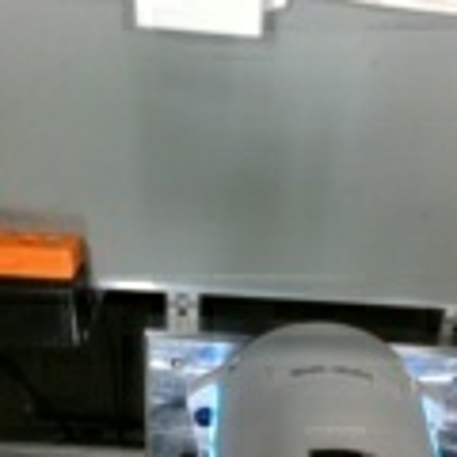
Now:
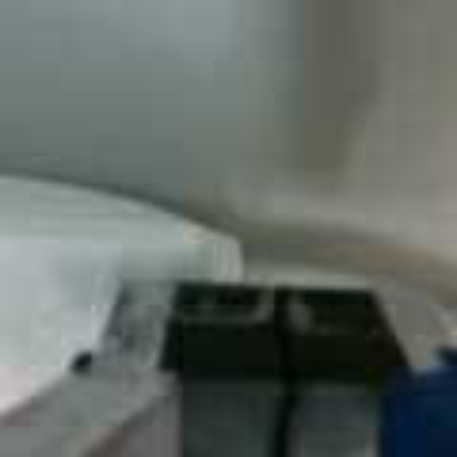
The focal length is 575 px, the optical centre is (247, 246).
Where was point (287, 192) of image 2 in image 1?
out of view
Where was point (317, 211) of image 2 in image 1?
out of view
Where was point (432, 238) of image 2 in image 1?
out of view
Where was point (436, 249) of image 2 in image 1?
out of view
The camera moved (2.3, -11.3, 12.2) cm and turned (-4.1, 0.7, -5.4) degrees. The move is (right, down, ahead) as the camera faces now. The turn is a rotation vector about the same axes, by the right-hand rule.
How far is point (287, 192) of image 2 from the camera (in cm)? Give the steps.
In image 1: out of view, so can't triangulate
Depth by eye: about 7.4 cm
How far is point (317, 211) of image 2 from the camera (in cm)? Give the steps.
In image 1: out of view, so can't triangulate
Depth by eye: about 7.5 cm
